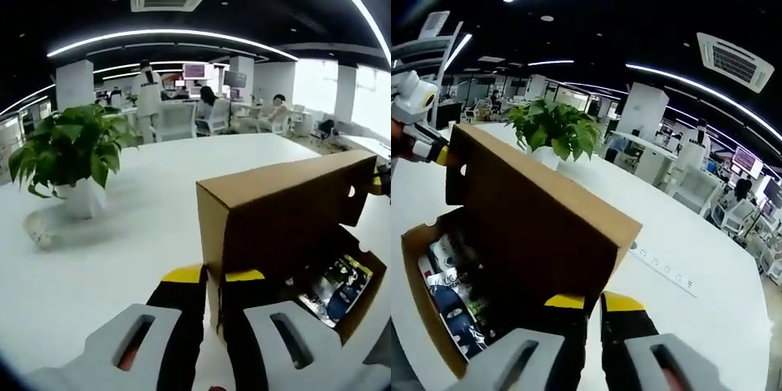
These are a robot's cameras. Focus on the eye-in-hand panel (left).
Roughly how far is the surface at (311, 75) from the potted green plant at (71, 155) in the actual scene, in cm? about 633.8cm
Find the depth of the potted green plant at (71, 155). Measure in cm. about 29.6cm
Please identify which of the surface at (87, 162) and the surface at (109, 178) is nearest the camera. the surface at (87, 162)
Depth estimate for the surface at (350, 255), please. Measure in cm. about 21.8cm
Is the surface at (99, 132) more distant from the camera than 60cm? no
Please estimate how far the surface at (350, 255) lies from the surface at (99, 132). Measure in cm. about 61.6cm
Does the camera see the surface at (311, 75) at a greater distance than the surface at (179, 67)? no
